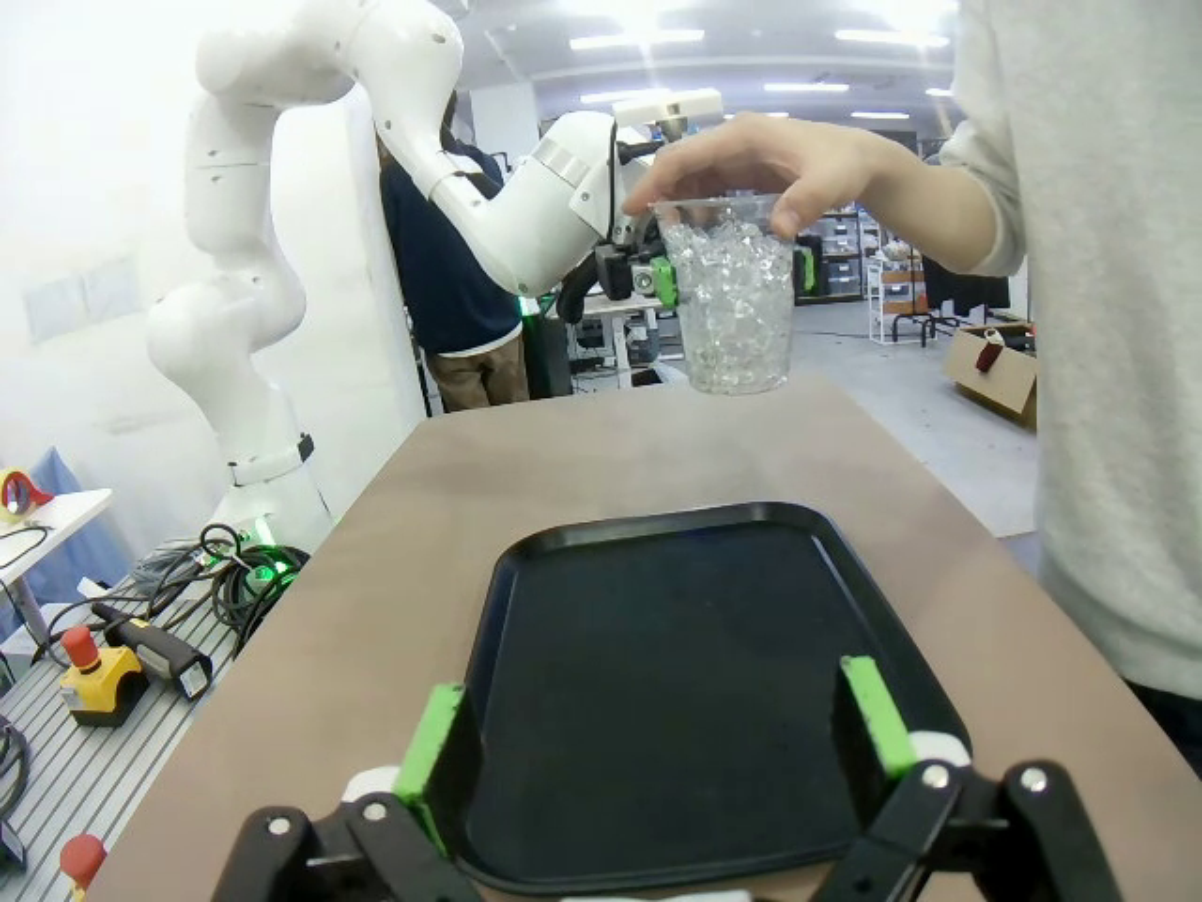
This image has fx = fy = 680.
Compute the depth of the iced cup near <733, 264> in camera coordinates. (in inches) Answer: 12.9 in
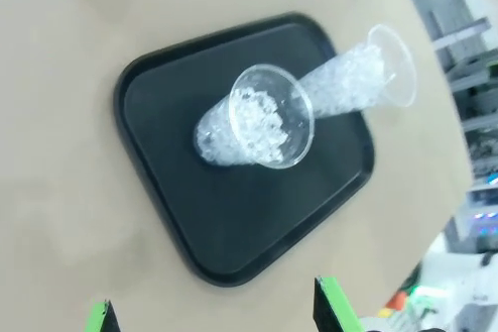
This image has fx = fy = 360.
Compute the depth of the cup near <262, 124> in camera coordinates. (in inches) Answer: 13.4 in
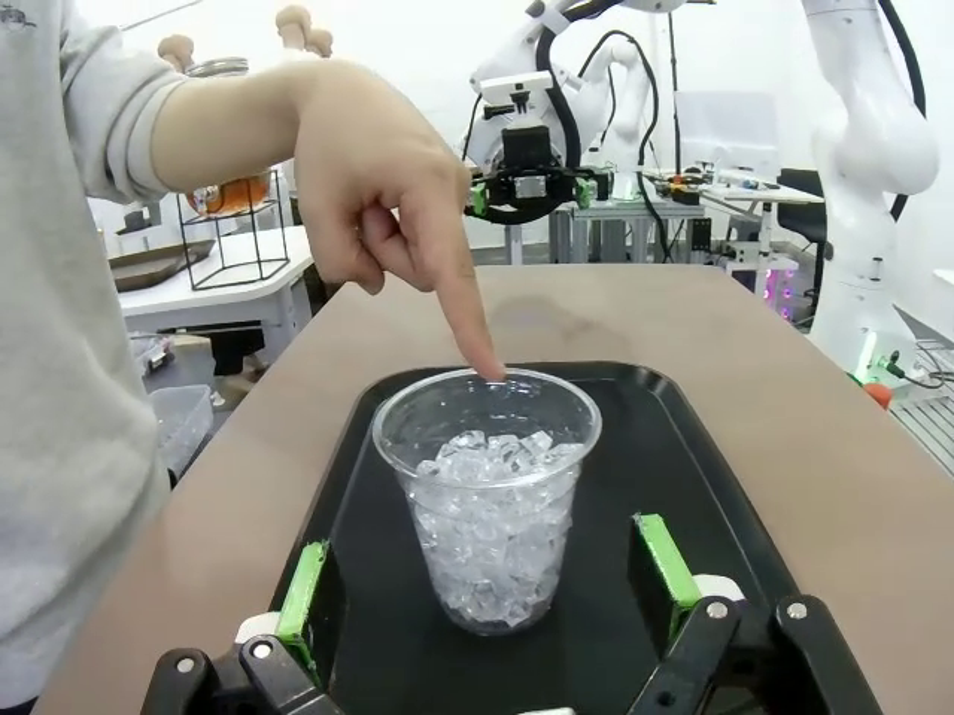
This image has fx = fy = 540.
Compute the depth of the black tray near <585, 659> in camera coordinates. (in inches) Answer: 9.1 in
